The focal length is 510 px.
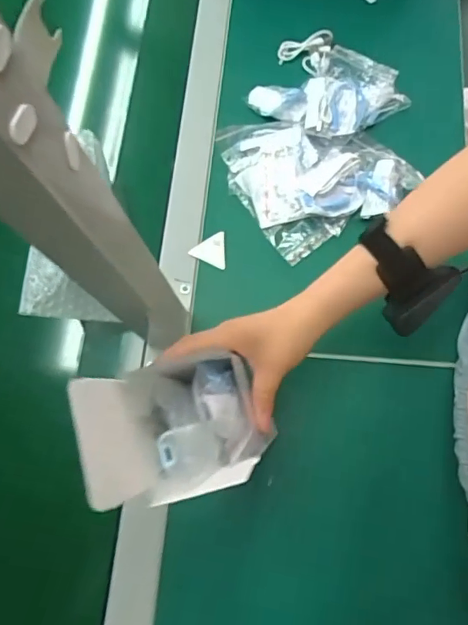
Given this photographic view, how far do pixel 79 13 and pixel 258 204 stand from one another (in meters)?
0.71

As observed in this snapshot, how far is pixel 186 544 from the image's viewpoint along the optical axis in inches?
18.72

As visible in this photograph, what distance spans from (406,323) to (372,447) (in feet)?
0.48

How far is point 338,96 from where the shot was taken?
56.6 centimetres

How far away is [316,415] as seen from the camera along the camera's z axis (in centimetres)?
51.4

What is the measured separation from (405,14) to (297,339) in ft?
2.16

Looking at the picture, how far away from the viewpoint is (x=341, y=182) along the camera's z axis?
55.3 centimetres

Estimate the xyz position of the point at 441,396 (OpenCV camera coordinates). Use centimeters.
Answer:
(21.0, 8.4, 50.5)

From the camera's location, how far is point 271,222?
1.840ft

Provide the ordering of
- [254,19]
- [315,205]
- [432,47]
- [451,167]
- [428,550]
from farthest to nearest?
[432,47] → [254,19] → [315,205] → [428,550] → [451,167]

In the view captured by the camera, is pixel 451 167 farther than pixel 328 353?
No

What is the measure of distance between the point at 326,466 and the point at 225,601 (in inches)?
5.77

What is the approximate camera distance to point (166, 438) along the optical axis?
1.157 ft

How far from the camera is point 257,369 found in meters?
0.39

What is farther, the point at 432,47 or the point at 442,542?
the point at 432,47

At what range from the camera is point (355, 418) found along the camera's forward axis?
1.684ft

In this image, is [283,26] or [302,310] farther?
[283,26]

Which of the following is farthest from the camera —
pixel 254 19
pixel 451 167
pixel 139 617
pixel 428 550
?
pixel 254 19

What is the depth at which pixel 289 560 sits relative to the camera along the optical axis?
0.48 meters

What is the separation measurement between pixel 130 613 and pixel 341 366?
1.199 feet

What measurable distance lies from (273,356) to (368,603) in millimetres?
251

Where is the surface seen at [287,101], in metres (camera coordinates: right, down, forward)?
(0.064, -0.244, 0.576)

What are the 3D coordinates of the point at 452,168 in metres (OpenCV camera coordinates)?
(0.168, -0.110, 0.374)
